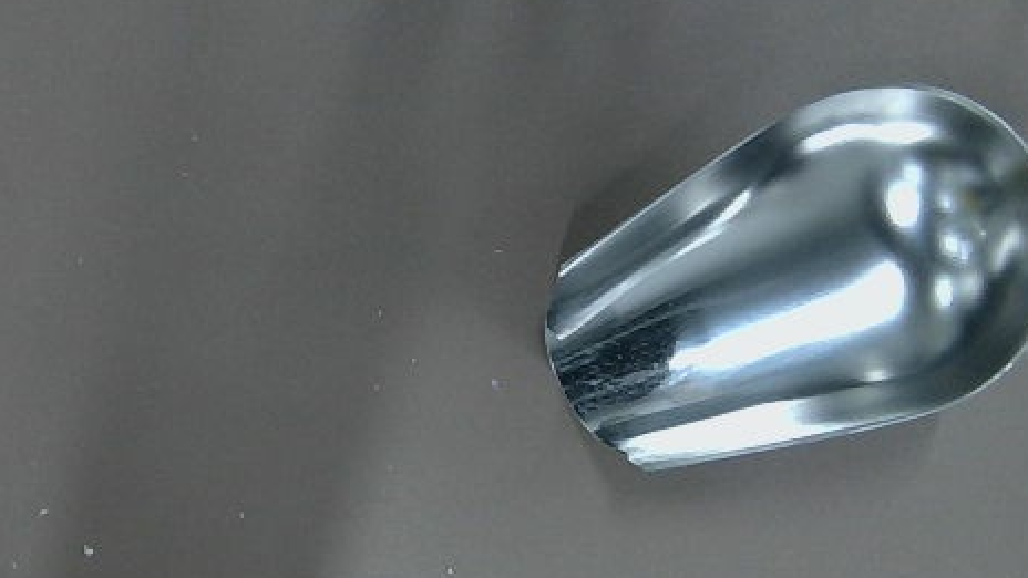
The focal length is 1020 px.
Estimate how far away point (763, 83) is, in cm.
33.1
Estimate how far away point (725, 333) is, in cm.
31.8
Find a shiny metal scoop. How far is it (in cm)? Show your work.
Pixel: (814, 282)
Endpoints: (830, 98), (895, 423)
Apparent size = √((895 − 830)² + (423 − 98)²) = 331 px
Actual size ≈ 10.1 cm
Depth = focal length × actual size / apparent size = 1020 × 10.1 / 331 = 31.1 cm
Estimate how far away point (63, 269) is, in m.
0.333
